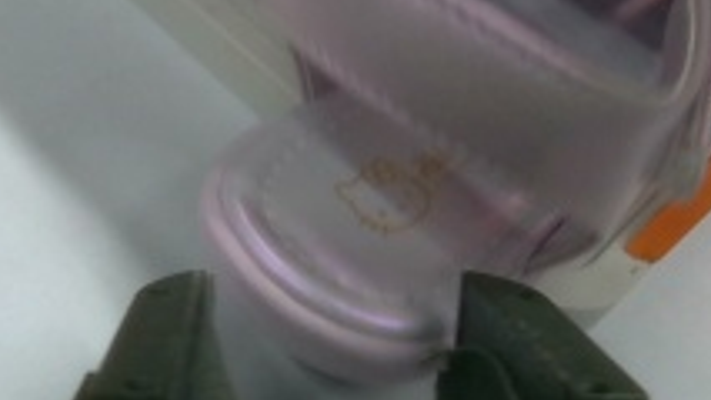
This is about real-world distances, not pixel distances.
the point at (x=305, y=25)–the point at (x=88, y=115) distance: 2.7in.
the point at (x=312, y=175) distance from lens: 4.5in.
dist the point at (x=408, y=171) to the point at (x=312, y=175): 0.7in.
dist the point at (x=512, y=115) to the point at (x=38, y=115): 4.2in.
